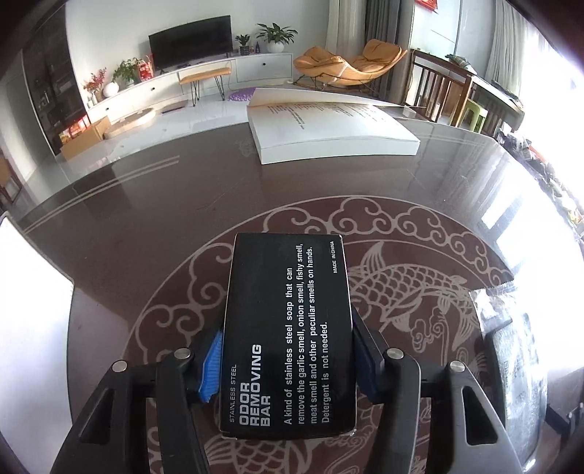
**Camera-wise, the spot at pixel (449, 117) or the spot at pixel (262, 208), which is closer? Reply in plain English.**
The spot at pixel (262, 208) sits closer.

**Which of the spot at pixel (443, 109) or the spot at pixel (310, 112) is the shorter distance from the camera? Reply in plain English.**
I'd say the spot at pixel (310, 112).

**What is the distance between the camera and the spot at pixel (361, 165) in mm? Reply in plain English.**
That's 224 mm.

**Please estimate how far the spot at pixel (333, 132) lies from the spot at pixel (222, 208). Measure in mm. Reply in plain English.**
Around 145 mm.

